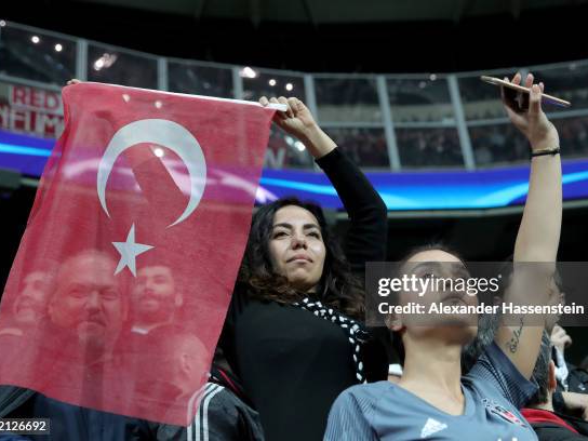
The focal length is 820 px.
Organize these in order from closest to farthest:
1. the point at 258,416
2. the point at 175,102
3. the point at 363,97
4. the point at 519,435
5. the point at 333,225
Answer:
the point at 519,435, the point at 258,416, the point at 175,102, the point at 333,225, the point at 363,97

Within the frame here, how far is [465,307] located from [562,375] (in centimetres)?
143

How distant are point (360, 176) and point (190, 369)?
27.6 inches

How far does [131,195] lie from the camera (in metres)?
2.00

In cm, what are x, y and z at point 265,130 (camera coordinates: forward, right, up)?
(214, -8, 24)

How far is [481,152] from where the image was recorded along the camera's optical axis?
9625mm

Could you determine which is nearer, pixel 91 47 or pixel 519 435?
pixel 519 435

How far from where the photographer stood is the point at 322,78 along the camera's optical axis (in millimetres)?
10410

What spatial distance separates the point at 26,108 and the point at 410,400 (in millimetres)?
7377

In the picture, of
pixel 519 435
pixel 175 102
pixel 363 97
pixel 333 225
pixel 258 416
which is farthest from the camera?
pixel 363 97

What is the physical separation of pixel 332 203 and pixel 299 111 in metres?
6.42

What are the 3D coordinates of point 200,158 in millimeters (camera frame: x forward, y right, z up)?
(2076, -238, 158)

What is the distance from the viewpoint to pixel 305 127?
84.6 inches

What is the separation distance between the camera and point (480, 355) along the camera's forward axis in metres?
1.80

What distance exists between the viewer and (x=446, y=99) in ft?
34.1

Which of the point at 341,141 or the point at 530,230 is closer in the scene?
the point at 530,230

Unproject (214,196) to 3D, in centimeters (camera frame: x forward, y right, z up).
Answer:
(201, -20, 6)

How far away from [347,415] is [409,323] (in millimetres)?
254

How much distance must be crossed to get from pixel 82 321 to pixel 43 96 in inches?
277

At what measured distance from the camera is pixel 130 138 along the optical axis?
2.07 metres

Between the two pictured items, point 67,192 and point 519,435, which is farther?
point 67,192

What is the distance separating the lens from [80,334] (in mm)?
1858

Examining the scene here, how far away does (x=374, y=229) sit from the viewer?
215 cm
